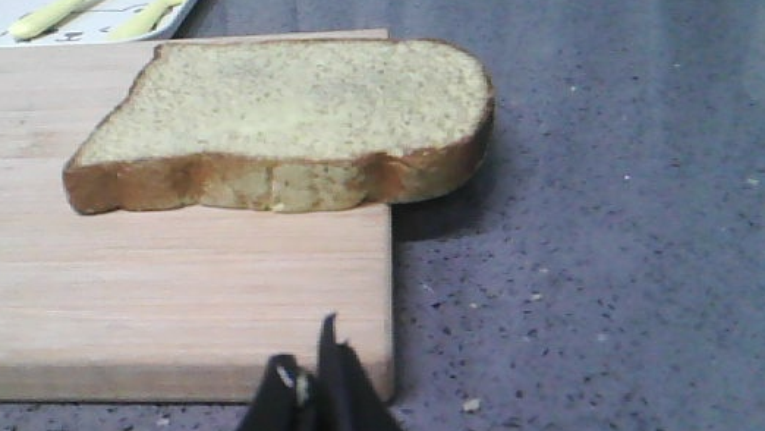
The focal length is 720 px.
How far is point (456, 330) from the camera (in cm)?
20.7
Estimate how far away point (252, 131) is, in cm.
25.0
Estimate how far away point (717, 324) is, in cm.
20.1
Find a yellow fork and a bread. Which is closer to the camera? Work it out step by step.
Yellow fork: pixel (43, 19), depth ≈ 45.9 cm
Bread: pixel (267, 123), depth ≈ 25.4 cm
Comparison: 25.4 < 45.9
Closer to the camera: bread
